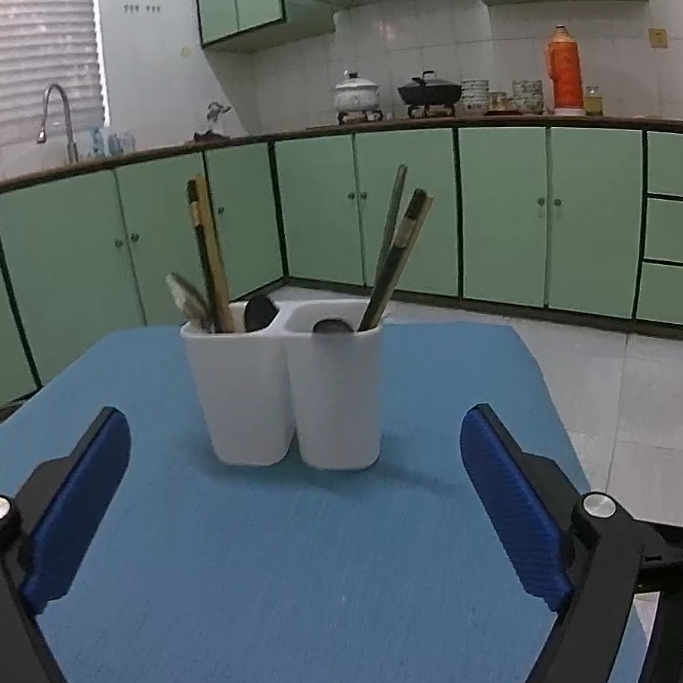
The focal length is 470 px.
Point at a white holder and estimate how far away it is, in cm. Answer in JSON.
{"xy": [334, 370], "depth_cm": 32.7}
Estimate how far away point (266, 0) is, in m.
2.124
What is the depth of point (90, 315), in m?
1.617
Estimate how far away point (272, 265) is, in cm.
240.5
